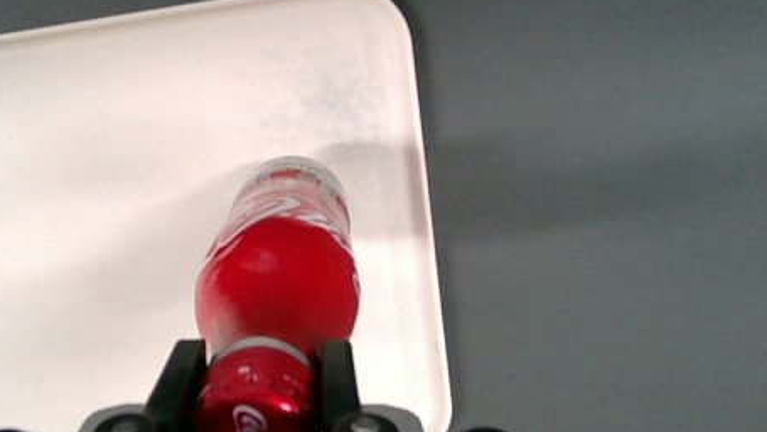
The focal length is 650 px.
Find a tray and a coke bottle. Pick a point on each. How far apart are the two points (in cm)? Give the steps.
Tray: at (0, 205), depth ≈ 36.0 cm
Coke bottle: at (273, 274), depth ≈ 18.0 cm
Gap across the image ≈ 15.8 cm
Depth gap = 36.0 - 18.0 = 18.0 cm
Distance = √(gap across the image² + depth gap²) = √(15.8² + 18.0²) = 24.0 cm
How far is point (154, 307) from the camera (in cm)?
36.6
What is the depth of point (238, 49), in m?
0.329
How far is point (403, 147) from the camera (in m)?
0.332
